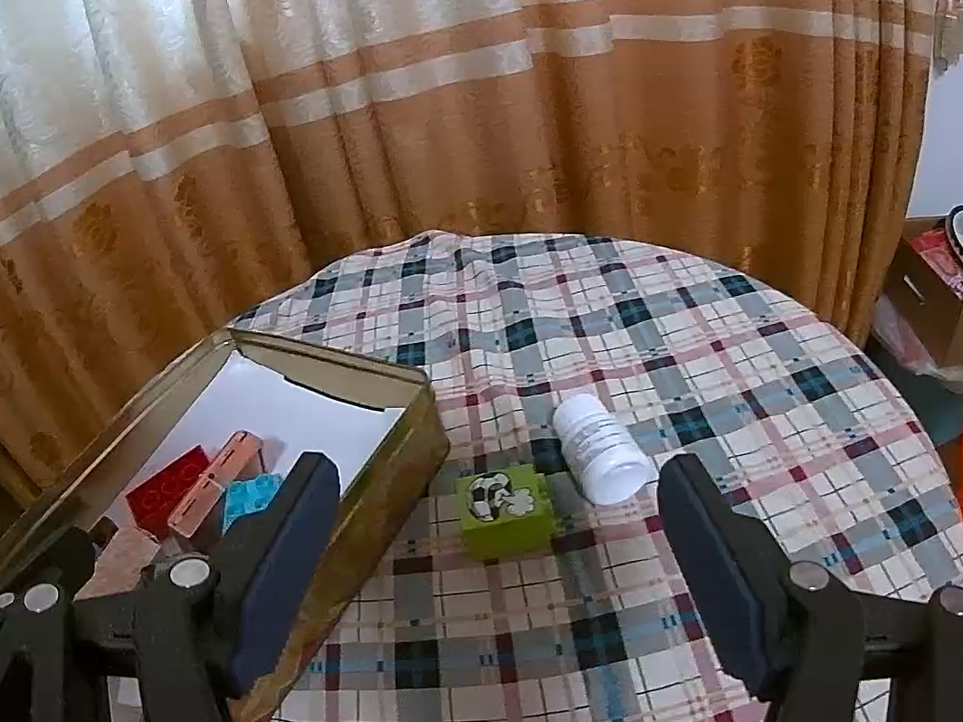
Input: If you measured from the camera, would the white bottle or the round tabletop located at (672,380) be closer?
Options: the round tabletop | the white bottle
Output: the white bottle
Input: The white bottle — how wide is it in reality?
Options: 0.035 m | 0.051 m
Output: 0.035 m
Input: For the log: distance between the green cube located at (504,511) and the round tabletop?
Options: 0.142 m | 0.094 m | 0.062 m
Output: 0.142 m
